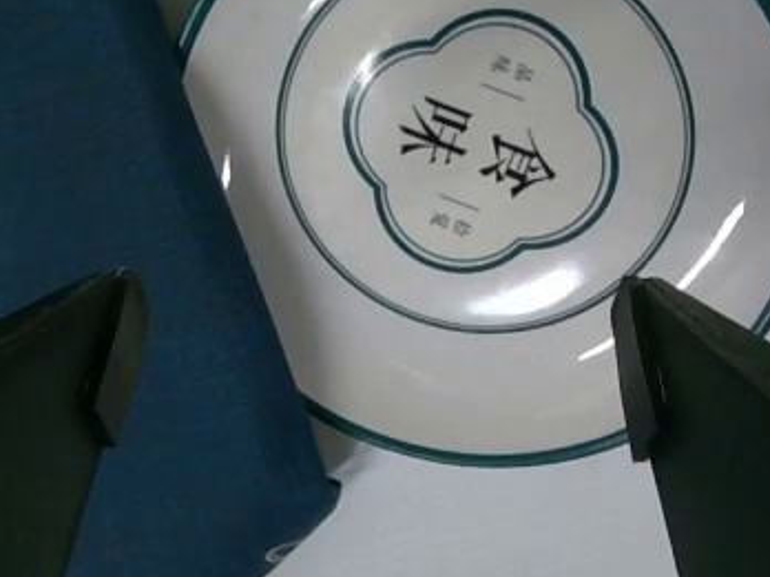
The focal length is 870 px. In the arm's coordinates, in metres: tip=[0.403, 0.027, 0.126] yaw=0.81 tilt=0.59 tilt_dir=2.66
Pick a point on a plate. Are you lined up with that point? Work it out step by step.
Plate: pixel (490, 149)
Spot straight below the gripper: (458, 142)
Gap right in the image ~ 0.009 m
Gap up in the image ~ -0.001 m
Image right, in the arm's axes = (cos(yaw), sin(yaw)) = (cos(0.81), sin(0.81)) = (0.689, 0.724)
Image up, in the arm's axes = (-sin(yaw), cos(yaw)) = (-0.724, 0.689)
Move = gap right * image right + gap up * image up = 0.009 * (0.689, 0.724) + (-0.001) * (-0.724, 0.689) = (0.007, 0.006) m
Goal = tip + move = (0.403, 0.027) + (0.007, 0.006) = (0.410, 0.033) m
Distance to move = sqrt(0.007**2 + 0.006**2) = 0.009 m
Lined up (within 0.02 m)? 0.009 < 0.02, so yes
